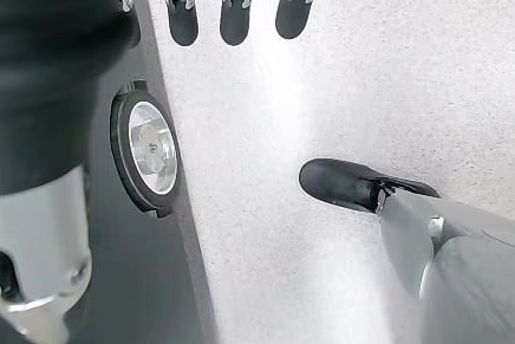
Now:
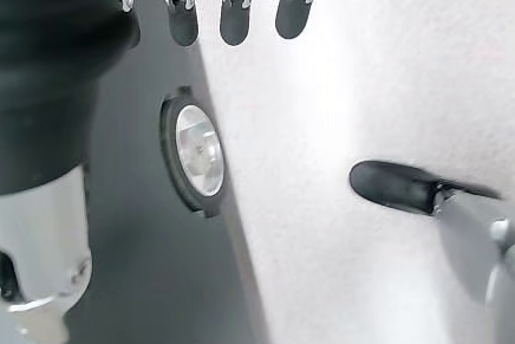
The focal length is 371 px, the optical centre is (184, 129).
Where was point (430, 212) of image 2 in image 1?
[373, 209]
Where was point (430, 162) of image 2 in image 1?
[374, 161]
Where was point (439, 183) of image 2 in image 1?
[382, 181]
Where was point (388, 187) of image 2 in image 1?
[335, 185]
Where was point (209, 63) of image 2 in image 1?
[166, 58]
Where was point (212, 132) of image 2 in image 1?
[166, 130]
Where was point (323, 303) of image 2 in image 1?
[272, 300]
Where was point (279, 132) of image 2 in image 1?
[233, 131]
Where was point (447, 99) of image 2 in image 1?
[391, 101]
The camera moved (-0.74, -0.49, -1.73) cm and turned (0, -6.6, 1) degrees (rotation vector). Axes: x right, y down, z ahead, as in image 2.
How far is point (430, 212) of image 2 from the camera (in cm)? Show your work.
Same point in image 1: (373, 209)
Lens distortion: small
Corrected for the turn = (373, 209) rotated by (0, 6.6, -1) degrees = (432, 211)
Parallax in x = 432 - 430 = 2 px, too small to triangulate
Depth ≈ 46.7 cm
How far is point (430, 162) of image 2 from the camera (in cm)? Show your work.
Same point in image 1: (374, 161)
Lens distortion: small
Corrected for the turn = (374, 161) rotated by (0, 6.6, -1) degrees = (432, 159)
Parallax in y = 159 - 162 = -3 px, too small to triangulate
Depth ≈ 52.5 cm
